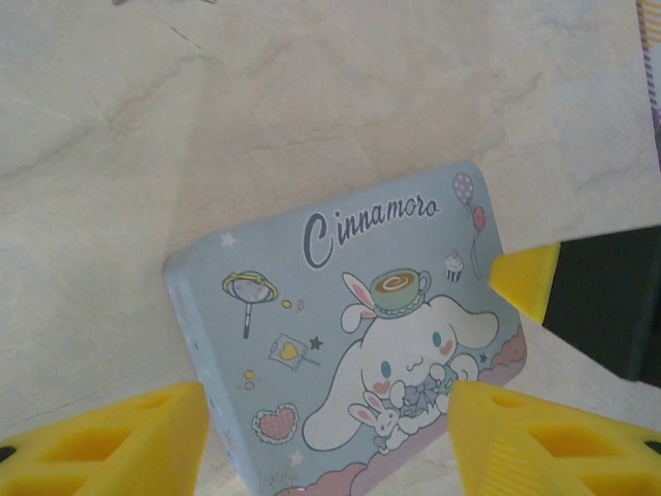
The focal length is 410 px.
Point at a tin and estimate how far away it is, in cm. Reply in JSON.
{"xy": [341, 310], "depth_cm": 17.7}
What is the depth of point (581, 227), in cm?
42.2
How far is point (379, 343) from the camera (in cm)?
18.6
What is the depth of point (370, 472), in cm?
17.8
